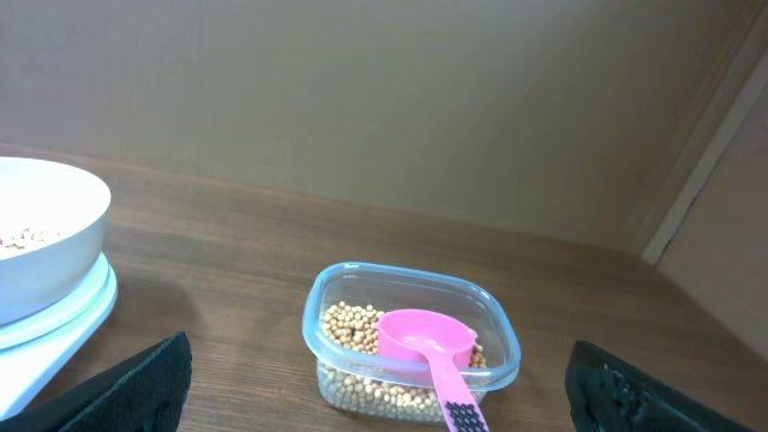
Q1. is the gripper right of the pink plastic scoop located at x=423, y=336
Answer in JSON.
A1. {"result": false}

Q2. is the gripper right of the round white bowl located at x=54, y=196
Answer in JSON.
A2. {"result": true}

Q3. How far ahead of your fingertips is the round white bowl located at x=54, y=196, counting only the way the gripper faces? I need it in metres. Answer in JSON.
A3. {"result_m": 0.235}

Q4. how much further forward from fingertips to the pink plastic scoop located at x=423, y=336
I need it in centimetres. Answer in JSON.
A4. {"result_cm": 18.1}

